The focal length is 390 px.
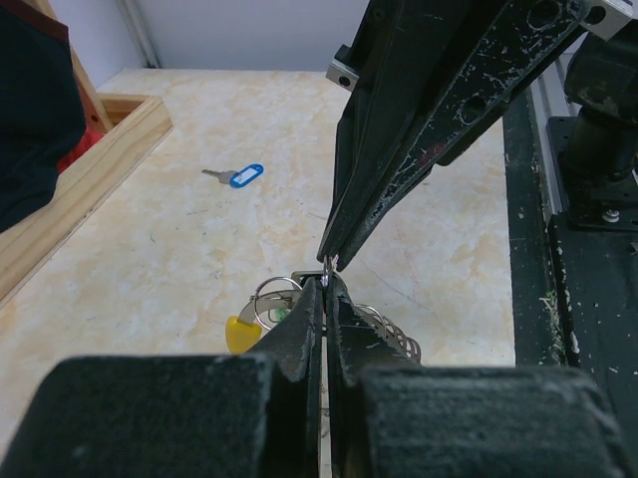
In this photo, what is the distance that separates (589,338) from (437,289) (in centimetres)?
11.7

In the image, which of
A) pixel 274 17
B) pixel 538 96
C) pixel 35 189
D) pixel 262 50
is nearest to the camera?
pixel 35 189

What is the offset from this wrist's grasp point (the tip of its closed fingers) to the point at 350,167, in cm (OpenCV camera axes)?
(1.1, -5.2, 3.1)

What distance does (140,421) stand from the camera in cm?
3.1

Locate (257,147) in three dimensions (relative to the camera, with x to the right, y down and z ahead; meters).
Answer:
(-0.089, -0.123, 0.522)

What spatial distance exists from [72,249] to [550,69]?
69.6 centimetres

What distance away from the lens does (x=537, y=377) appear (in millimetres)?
33

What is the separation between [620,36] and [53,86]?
0.53m

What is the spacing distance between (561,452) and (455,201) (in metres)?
0.41

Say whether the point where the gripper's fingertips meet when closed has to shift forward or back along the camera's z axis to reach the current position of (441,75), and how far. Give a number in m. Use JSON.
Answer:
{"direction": "back", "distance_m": 0.018}

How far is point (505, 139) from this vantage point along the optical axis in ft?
1.64

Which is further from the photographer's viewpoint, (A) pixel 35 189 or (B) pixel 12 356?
(A) pixel 35 189

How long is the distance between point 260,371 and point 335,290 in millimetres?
97

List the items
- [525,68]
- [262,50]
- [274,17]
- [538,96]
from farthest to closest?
1. [262,50]
2. [274,17]
3. [538,96]
4. [525,68]

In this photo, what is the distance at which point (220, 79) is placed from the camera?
69.1 cm

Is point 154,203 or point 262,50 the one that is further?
point 262,50

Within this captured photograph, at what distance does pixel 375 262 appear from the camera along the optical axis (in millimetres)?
366

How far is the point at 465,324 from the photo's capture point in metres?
0.31

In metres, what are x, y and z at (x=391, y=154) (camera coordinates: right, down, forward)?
(0.025, -0.031, 0.143)

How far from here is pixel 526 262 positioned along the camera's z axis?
36.8 centimetres

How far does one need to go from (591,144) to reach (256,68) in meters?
0.61

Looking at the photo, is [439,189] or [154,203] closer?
[439,189]

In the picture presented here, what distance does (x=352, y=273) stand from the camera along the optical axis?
36.0 cm

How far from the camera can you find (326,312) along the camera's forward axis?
11.4 centimetres

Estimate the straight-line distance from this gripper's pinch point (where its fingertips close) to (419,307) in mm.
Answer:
200

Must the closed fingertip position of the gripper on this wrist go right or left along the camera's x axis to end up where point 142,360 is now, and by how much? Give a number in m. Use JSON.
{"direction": "left", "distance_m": 0.017}

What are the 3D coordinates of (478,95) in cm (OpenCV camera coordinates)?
(5.2, -4.9, 13.0)
